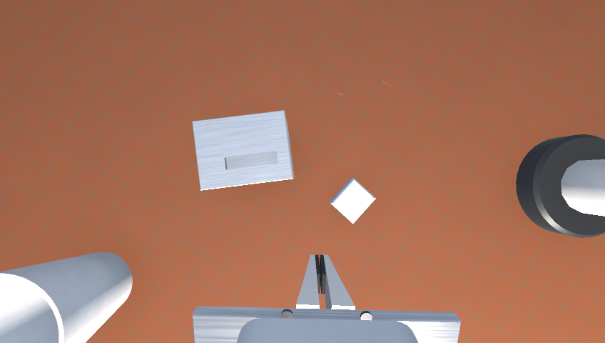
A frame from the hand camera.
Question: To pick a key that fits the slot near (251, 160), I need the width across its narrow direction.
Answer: ~0.3 inches

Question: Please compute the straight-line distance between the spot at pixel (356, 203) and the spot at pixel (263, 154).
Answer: ~3.7 inches

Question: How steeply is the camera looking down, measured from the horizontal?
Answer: ~89°

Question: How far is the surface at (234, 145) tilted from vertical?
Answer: ~90°

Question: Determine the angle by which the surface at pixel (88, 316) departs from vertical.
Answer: ~8°

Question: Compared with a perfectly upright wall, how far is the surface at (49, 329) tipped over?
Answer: ~9°

